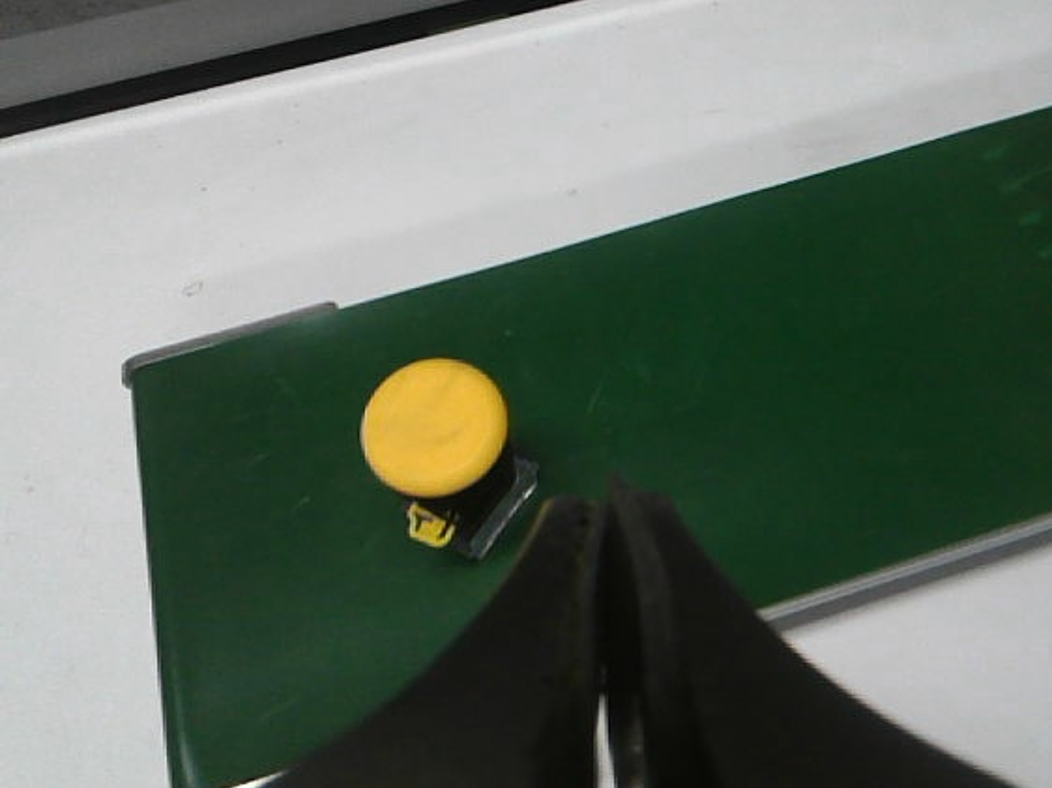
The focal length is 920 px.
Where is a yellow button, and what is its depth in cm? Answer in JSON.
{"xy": [435, 423], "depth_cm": 25.8}
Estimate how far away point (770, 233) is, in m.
0.344
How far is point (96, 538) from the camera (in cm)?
37.5
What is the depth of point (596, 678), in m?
0.090
